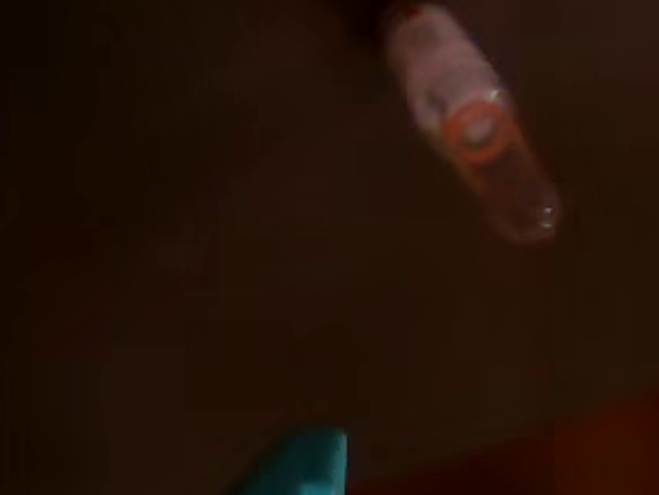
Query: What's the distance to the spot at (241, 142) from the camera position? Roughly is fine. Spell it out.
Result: Sixteen centimetres.
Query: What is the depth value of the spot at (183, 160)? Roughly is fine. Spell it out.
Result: Seventeen centimetres.
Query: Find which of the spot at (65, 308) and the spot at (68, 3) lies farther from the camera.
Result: The spot at (65, 308).
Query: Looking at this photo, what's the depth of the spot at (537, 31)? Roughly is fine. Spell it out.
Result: Sixteen centimetres.
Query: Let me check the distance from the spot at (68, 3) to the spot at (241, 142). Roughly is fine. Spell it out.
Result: Four centimetres.
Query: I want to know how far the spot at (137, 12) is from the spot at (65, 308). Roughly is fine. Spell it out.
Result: Seven centimetres.
